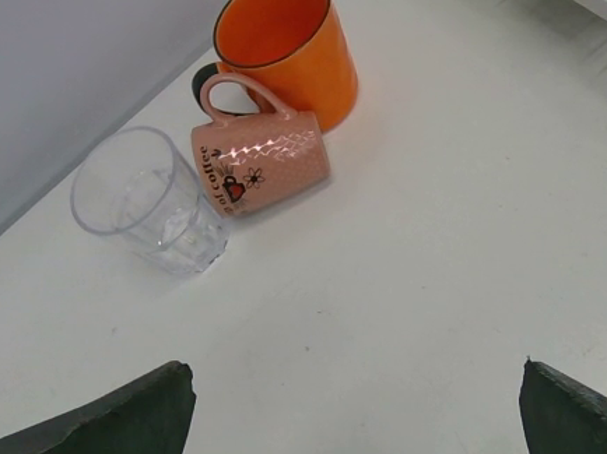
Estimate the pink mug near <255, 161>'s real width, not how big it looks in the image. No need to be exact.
approx. 88 mm
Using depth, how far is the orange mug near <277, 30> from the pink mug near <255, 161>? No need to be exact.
approx. 122 mm
